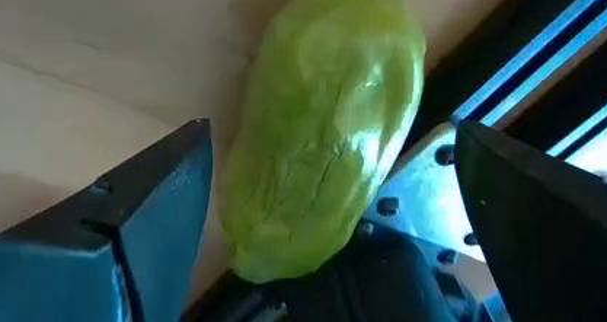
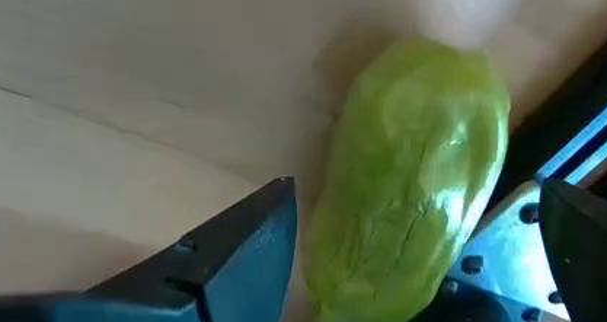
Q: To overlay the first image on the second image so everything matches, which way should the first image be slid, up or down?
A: down
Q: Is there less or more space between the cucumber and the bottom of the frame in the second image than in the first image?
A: less
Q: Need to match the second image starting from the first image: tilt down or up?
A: up
